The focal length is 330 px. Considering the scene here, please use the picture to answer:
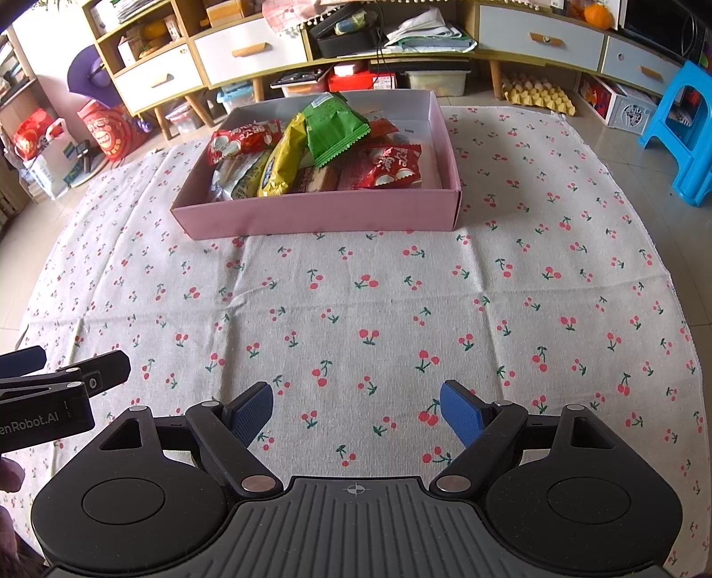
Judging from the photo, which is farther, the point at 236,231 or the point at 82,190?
the point at 82,190

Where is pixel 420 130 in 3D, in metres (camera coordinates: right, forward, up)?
(0.073, 0.346, 0.207)

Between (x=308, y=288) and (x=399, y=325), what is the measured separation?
7.6 cm

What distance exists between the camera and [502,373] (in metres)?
0.202

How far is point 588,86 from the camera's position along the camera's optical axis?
2.906ft

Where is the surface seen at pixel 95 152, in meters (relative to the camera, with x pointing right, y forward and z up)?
(-1.325, 1.145, 0.778)

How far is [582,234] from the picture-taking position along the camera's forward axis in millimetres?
247

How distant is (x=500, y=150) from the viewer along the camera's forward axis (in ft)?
1.042

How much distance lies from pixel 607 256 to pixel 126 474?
330mm

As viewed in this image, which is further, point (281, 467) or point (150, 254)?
point (150, 254)

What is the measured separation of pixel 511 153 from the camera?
315 millimetres

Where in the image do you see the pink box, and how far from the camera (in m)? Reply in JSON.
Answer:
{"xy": [321, 214], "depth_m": 0.259}

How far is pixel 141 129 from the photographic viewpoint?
1.098 metres

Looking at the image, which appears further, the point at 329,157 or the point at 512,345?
the point at 329,157

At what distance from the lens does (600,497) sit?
1.62 inches

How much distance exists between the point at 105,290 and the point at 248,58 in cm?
96.7

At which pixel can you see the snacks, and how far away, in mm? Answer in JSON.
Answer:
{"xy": [316, 150], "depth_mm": 256}

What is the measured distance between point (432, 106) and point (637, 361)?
32.8cm

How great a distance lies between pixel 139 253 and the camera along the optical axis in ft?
0.996
